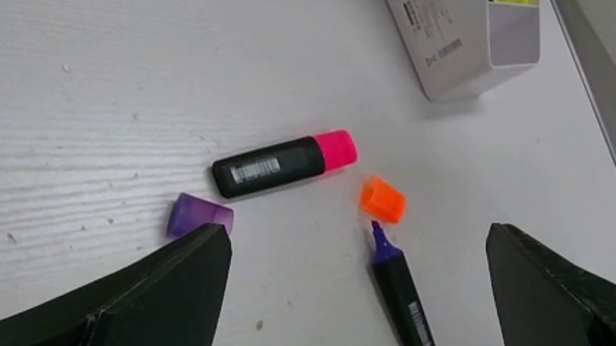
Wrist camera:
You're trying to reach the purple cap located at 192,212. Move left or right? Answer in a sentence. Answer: Relative to the gripper, the purple cap located at 192,212 is on the left.
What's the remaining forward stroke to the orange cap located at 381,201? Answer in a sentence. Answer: The along-axis distance from the fingertips to the orange cap located at 381,201 works out to 0.150m.
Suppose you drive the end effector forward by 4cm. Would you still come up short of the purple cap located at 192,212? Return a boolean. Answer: true
